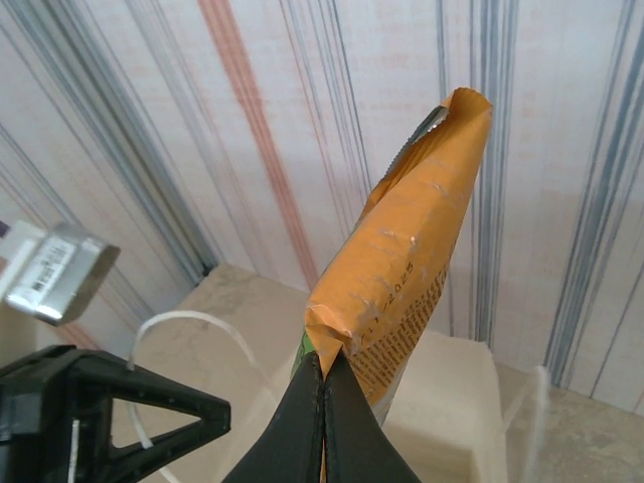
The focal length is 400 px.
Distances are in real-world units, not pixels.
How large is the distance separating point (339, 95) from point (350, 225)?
0.566ft

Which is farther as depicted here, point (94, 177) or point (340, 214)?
point (94, 177)

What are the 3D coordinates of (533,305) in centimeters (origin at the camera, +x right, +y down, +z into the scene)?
(22.5, 7.0, 41.5)

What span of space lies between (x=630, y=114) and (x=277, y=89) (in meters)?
0.307

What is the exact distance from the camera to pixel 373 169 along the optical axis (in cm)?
41.7

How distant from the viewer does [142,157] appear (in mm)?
660

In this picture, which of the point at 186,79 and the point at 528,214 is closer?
the point at 528,214

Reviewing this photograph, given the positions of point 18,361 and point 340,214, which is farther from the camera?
point 340,214

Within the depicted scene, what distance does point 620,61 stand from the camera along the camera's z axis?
245 mm

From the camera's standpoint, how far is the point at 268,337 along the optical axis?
634 millimetres

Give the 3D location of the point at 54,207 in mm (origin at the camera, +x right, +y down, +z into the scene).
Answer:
(-402, -47, 597)

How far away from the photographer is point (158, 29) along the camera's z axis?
0.461 meters

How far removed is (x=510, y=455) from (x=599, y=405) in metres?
0.120

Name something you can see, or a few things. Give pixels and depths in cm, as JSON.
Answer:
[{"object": "Krax packet", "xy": [397, 262], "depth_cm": 9.7}]

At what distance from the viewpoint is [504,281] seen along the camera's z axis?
1.363ft

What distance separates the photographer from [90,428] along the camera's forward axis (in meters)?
0.177

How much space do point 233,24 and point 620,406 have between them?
582 millimetres

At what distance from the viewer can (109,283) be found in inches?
27.24
